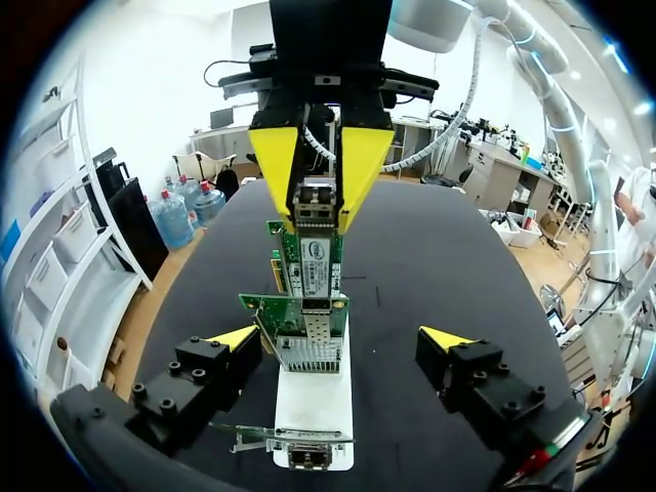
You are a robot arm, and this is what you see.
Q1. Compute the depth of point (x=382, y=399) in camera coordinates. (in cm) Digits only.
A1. 19.3

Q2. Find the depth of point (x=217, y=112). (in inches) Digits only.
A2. 73.0

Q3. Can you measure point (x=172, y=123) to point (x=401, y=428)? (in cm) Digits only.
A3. 281.7

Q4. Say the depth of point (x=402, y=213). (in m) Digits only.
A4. 0.473

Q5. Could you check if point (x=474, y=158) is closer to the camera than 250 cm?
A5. Yes

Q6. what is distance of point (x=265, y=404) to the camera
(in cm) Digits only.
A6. 18.2

